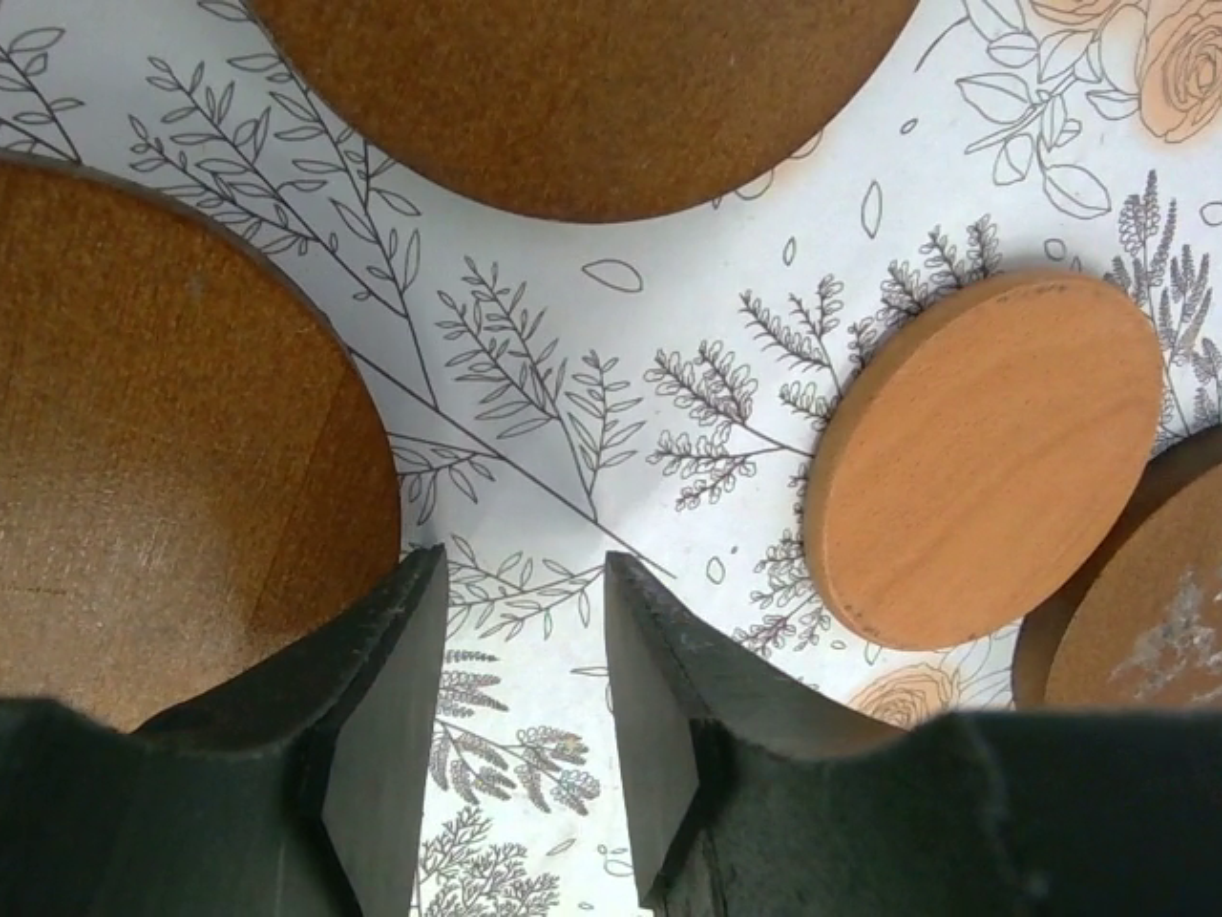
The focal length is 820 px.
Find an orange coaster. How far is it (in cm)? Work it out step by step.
Position in the image: (980, 459)
Edge pixels: (845, 625), (1115, 287)
Size in pixels = sqrt((1115 - 845)^2 + (625 - 287)^2) = 433 px
Real size: about 8.8 cm
Depth = focal length * real size / size in pixels = 820 * 8.8 / 433 = 16.7 cm
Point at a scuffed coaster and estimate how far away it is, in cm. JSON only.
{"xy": [1200, 602], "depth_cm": 21.5}
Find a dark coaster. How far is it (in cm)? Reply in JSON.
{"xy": [579, 77], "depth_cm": 11.3}
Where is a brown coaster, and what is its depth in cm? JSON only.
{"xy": [44, 421], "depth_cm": 11.2}
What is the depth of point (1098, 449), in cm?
18.2
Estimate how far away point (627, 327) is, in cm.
14.4
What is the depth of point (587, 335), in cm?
14.3
